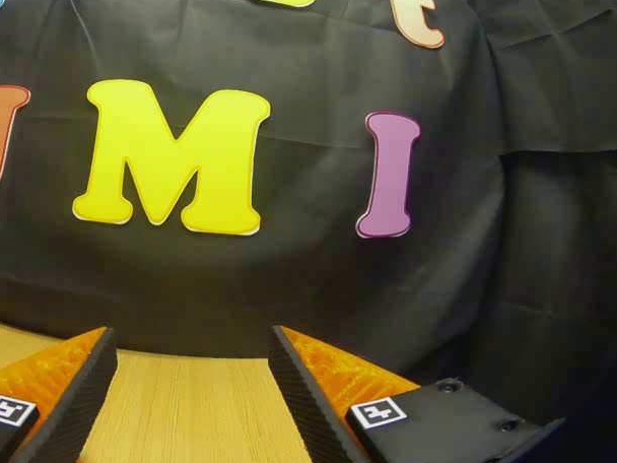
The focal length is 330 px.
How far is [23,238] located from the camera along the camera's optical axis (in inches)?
17.22

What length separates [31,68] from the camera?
1.279 feet

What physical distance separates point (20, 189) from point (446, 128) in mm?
968

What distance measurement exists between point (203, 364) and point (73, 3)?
0.95 metres

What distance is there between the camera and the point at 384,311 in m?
0.78

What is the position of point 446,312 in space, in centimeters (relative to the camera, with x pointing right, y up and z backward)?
(41.3, -26.5, -86.2)

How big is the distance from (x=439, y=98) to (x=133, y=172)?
74.9cm

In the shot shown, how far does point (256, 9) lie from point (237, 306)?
0.72 meters

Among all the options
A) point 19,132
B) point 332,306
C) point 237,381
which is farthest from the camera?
point 332,306

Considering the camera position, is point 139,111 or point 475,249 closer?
point 139,111

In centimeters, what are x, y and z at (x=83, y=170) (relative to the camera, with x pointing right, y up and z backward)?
(-39.5, 11.9, -46.8)

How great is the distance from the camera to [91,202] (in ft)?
1.58

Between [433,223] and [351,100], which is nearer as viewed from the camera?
[351,100]

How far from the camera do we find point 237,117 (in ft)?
1.84

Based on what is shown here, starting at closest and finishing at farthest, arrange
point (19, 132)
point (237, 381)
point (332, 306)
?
point (19, 132)
point (237, 381)
point (332, 306)

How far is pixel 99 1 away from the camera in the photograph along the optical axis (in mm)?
412

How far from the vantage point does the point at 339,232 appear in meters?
0.68

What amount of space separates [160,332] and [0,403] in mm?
609

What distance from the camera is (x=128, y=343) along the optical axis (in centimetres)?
57.2

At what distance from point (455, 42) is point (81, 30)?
968 millimetres

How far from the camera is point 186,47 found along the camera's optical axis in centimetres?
50.6

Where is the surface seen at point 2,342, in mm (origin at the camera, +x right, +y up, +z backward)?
(-578, -300, -409)

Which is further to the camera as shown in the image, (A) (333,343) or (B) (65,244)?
(A) (333,343)
